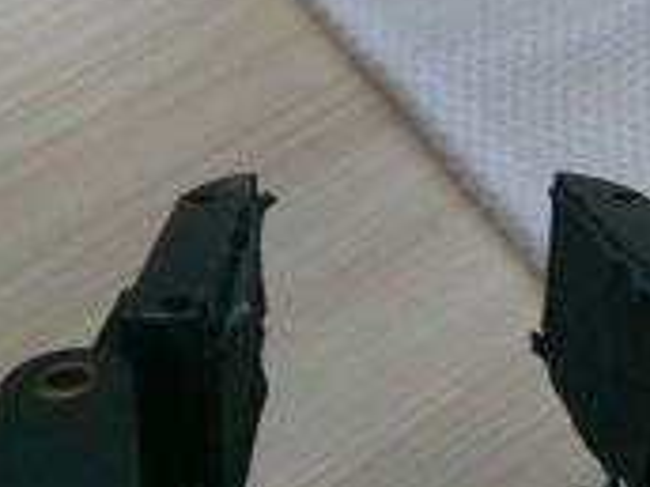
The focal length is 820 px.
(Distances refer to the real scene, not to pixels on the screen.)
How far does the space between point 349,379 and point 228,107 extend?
0.245 feet

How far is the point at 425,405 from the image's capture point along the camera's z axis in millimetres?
167

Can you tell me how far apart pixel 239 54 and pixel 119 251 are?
61mm

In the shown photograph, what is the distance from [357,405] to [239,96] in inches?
3.24

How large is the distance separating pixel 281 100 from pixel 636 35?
0.089 meters

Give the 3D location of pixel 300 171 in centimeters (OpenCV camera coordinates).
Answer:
(-0.6, -1.7, 19.2)

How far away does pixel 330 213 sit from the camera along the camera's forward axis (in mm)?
187

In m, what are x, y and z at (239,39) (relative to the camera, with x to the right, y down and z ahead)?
(-0.022, -0.053, 0.211)

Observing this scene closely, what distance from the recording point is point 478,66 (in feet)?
0.649

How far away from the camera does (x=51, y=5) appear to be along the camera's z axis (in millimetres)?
218

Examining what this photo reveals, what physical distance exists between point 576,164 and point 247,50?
0.285 ft

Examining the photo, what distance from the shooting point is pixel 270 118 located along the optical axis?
199mm

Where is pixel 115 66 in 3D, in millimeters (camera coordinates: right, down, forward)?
(-54, -46, 208)

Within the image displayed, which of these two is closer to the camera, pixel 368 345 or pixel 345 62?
pixel 368 345

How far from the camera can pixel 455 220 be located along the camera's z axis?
0.184 metres

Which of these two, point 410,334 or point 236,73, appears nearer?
point 410,334

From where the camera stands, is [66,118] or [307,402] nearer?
[307,402]

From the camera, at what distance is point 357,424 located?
0.542 feet

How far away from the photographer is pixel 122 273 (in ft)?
0.595

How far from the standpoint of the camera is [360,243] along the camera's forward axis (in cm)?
18.3
